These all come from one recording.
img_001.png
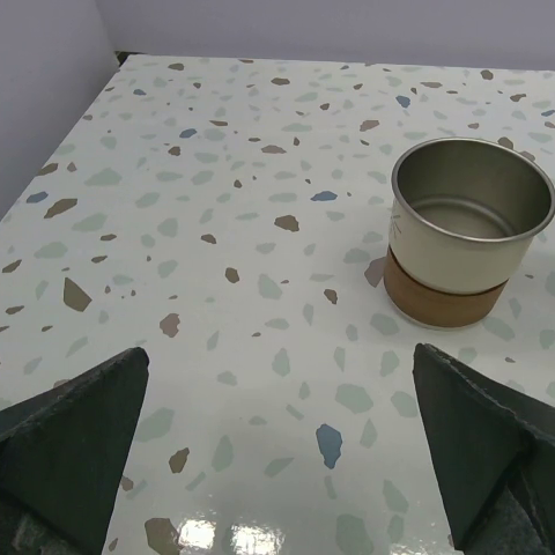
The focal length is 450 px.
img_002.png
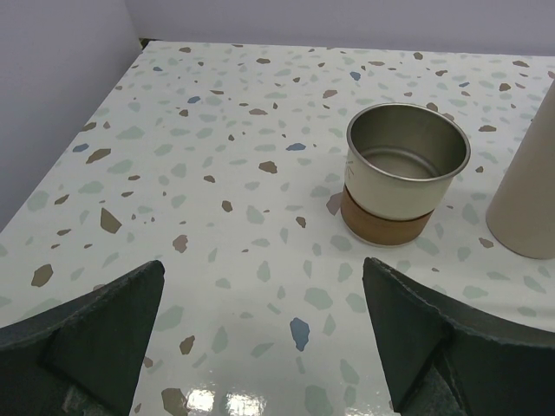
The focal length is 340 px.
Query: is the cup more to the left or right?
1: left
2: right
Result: 2
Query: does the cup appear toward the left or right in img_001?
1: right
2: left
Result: 1
